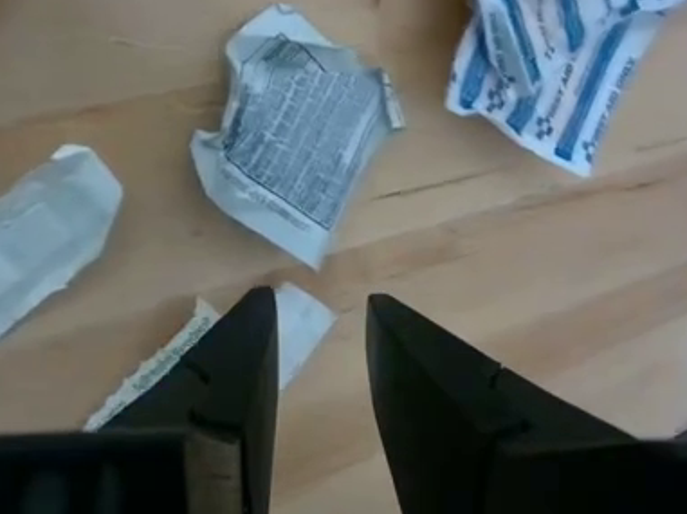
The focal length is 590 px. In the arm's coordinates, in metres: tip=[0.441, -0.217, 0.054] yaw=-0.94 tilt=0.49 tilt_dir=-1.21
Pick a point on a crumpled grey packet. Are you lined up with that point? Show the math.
Crumpled grey packet: pixel (298, 128)
Where the gripper would land: (257, 242)
Gap right in the image ~ 0.008 m
Gap up in the image ~ 0.026 m
Image right, in the arm's axes = (cos(yaw), sin(yaw)) = (cos(-0.94), sin(-0.94)) = (0.590, -0.808)
Image up, in the arm's axes = (-sin(yaw), cos(yaw)) = (0.808, 0.590)
Move = gap right * image right + gap up * image up = 0.008 * (0.590, -0.808) + 0.026 * (0.808, 0.590) = (0.026, 0.009) m
Goal = tip + move = (0.441, -0.217) + (0.026, 0.009) = (0.467, -0.208) m
Length of the move = sqrt(0.026**2 + 0.009**2) = 0.028 m
Lined up (within 0.02 m)? 0.028 >= 0.02, so no
